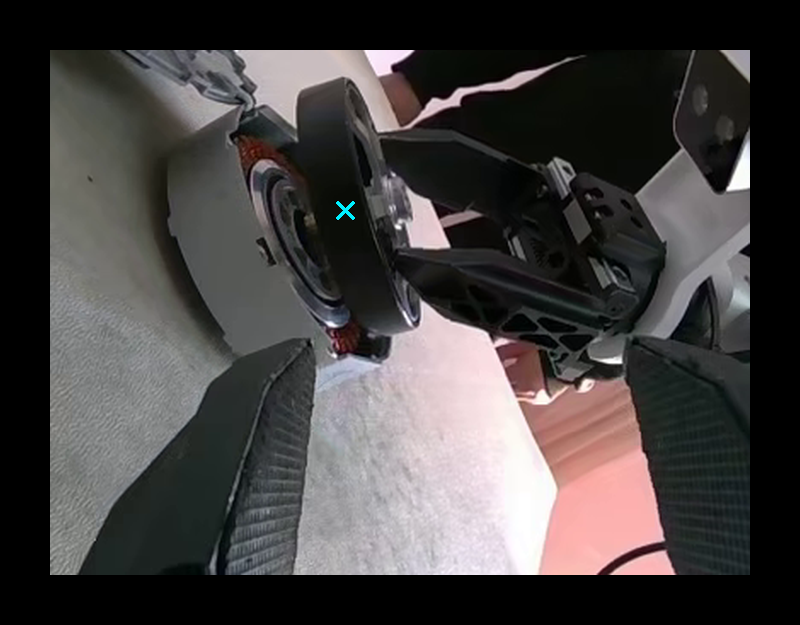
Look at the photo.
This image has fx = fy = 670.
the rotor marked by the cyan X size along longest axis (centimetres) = 8.5
